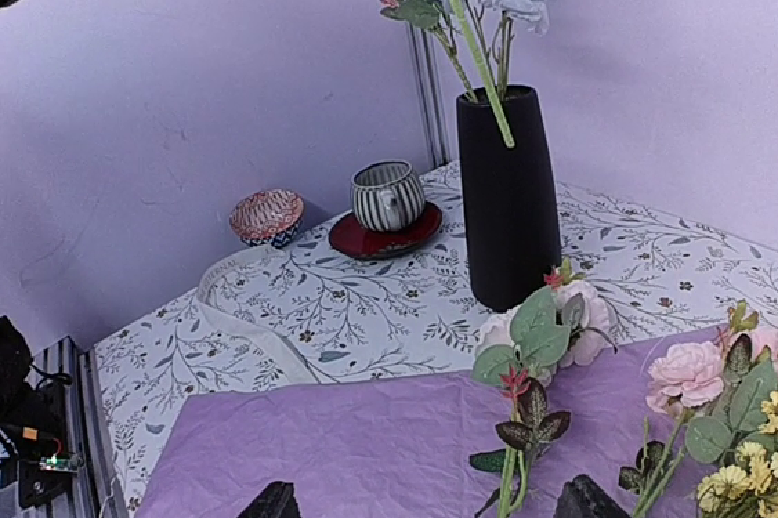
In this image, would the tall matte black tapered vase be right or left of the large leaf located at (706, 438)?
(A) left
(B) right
A

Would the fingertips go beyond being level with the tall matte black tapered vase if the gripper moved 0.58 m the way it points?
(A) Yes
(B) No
A

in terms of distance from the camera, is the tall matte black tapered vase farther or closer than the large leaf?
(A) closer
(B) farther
B

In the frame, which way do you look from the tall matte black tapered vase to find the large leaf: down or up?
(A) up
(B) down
B

